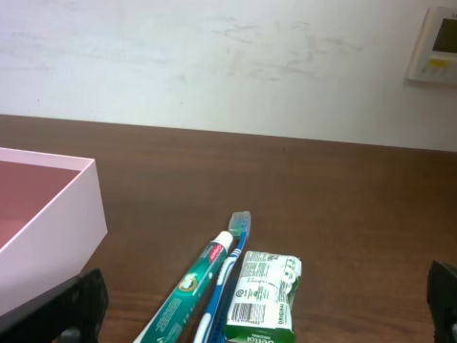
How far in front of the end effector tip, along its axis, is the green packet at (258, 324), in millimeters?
91 mm.
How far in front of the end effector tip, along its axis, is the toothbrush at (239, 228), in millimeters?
222 mm.
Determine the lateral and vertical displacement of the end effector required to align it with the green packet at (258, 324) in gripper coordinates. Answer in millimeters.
Right 3 mm and down 130 mm.
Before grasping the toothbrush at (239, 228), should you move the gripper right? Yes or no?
No.
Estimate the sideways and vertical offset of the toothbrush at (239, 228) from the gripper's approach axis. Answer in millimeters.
Left 18 mm and down 135 mm.
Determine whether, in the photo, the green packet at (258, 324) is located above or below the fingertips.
Below.
